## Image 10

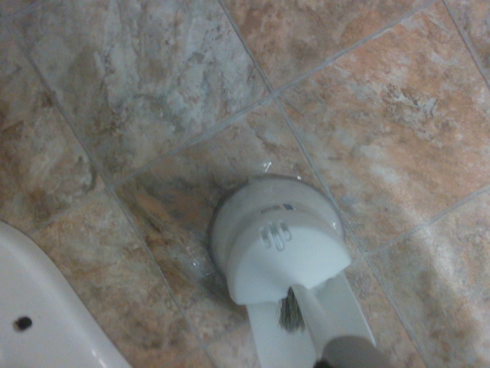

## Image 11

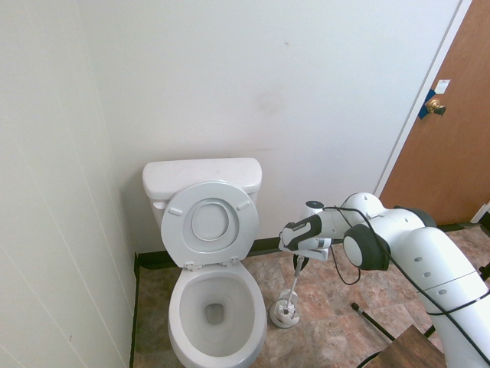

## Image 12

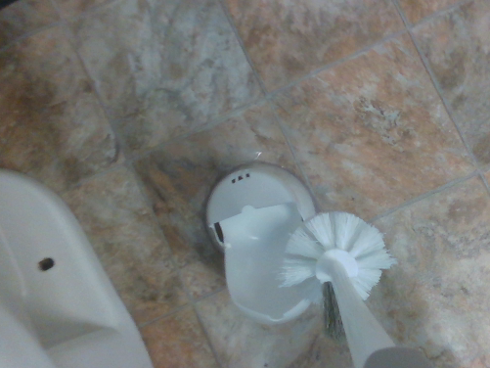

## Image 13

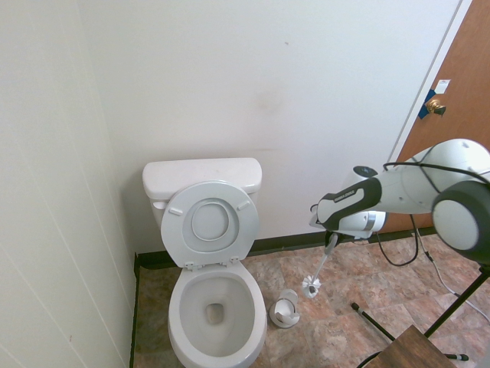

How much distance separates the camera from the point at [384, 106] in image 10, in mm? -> 388 mm
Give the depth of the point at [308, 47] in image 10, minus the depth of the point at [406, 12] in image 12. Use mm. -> -303 mm
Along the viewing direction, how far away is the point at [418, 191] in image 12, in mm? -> 664 mm
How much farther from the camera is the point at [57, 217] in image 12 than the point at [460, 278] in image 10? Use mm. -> 268 mm
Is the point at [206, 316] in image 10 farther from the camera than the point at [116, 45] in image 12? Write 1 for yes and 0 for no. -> 0
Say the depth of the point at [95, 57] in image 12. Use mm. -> 693 mm
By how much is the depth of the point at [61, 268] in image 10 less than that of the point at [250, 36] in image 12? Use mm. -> 304 mm
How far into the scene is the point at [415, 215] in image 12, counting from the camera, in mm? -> 662 mm
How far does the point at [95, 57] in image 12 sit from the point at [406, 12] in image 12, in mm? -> 363 mm
